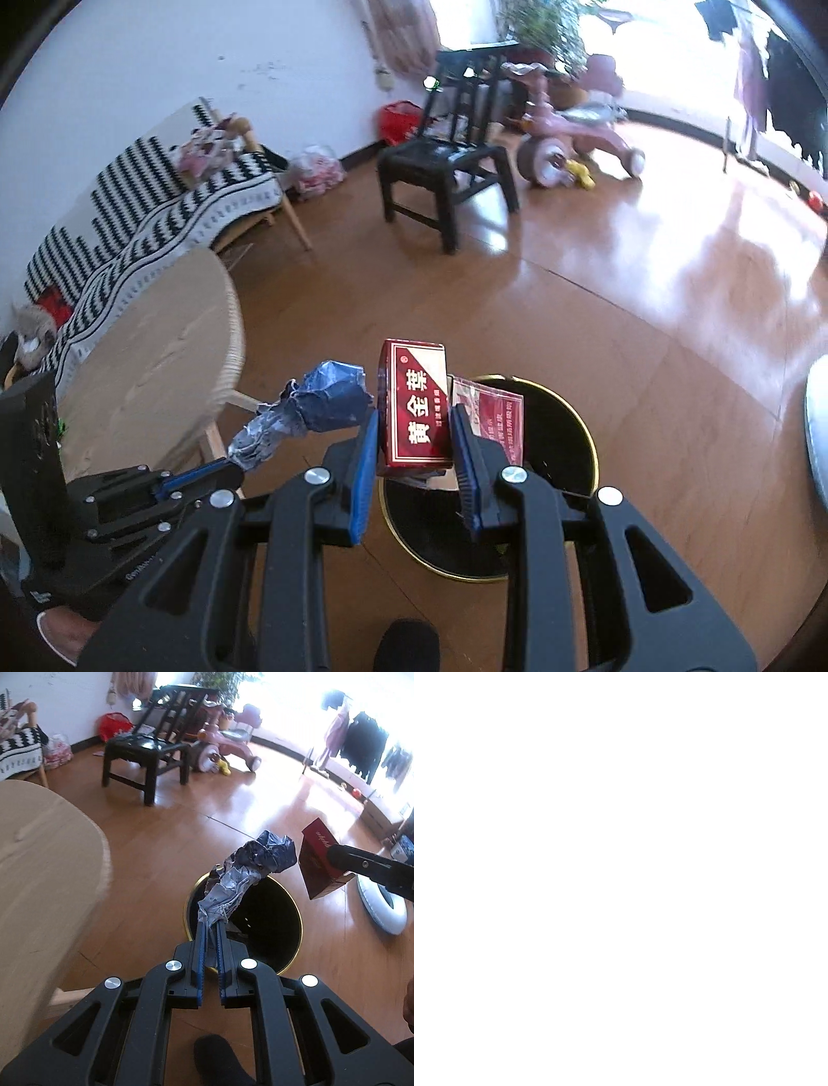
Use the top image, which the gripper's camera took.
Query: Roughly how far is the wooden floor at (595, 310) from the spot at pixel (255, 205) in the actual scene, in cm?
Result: Just about 112.8 cm.
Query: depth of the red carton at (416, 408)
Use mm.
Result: Somewhere near 117 mm.
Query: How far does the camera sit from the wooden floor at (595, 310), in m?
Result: 0.706 m.
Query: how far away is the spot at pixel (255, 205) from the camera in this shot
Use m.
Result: 0.957 m.
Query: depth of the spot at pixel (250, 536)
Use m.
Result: 0.060 m from the camera.
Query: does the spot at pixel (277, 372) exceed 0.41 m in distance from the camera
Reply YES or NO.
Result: YES
